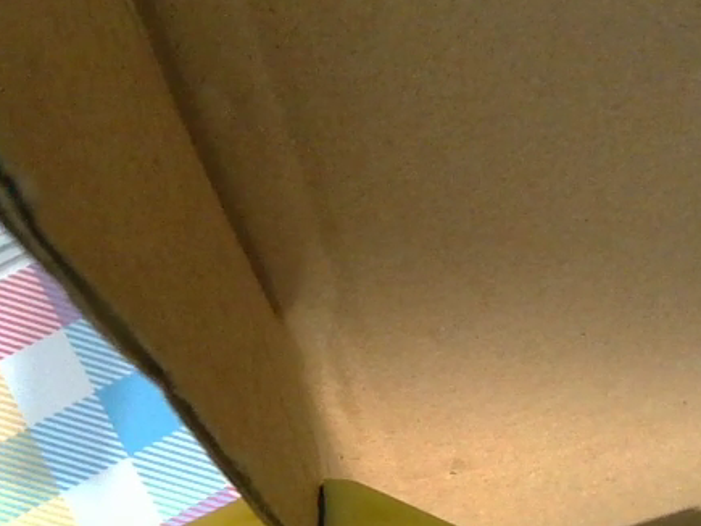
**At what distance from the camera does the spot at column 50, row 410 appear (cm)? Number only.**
72.1

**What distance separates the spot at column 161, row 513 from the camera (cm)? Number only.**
72.5

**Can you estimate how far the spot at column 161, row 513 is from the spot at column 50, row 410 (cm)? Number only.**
18.0

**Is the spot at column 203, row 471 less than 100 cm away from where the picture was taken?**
yes

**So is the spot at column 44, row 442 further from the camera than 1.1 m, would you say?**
no

